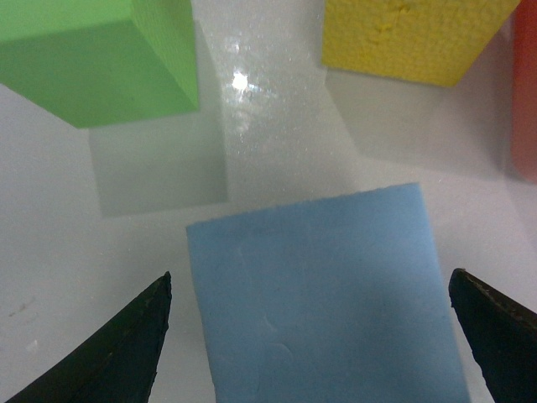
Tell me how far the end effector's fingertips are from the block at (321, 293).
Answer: 1.5 centimetres
